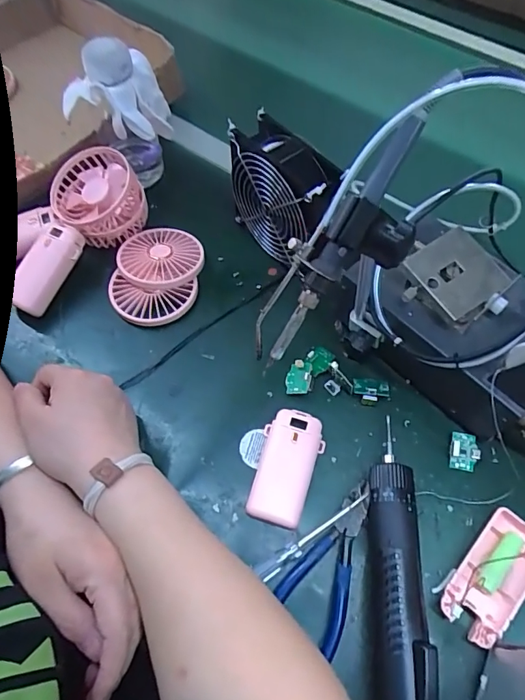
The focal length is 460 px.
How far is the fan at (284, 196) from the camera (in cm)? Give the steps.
Endpoints: (227, 121), (331, 201)
Actual span: about 13.0 cm
Apparent span = sqrt((331 - 227)^2 + (201 - 121)^2) = 131 px
Depth = focal length * actual span / apparent span = 460 * 13.0 / 131 = 45.6 cm
